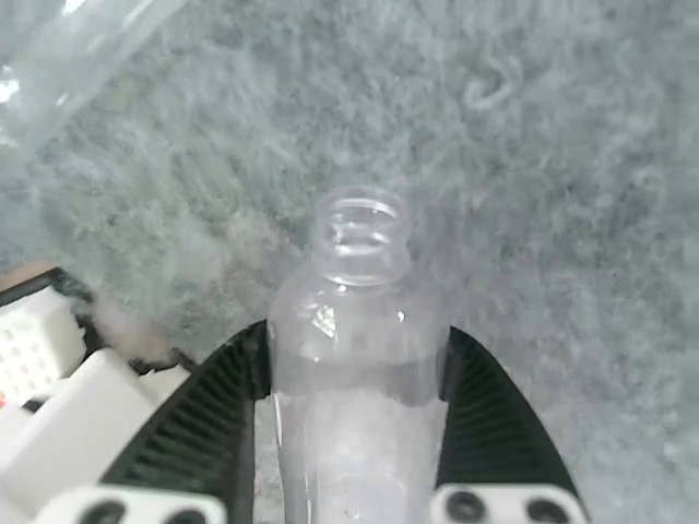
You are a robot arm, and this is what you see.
How far does pixel (620, 116) lie from the point of view of this shot (m)?
Around 0.122 m.
Could you estimate how far pixel (558, 127) is from the camera (m)?
Around 0.126 m.
hey which is further back, pixel (75, 362) or pixel (58, 447)
Pixel (75, 362).
Would you say pixel (389, 145) or pixel (132, 274) is farther from the camera?
Pixel (132, 274).
Check whether the distance from the camera to pixel (126, 273) exceeds 0.4 m.
Nope.
